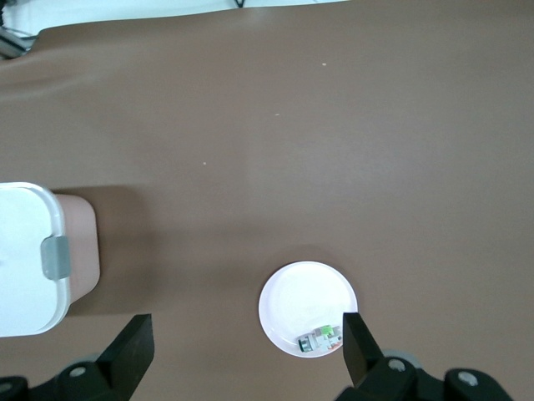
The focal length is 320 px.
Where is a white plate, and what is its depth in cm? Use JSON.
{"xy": [294, 302], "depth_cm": 61.6}
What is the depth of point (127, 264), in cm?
64.1
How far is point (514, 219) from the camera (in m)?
0.59
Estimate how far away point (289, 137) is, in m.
0.61
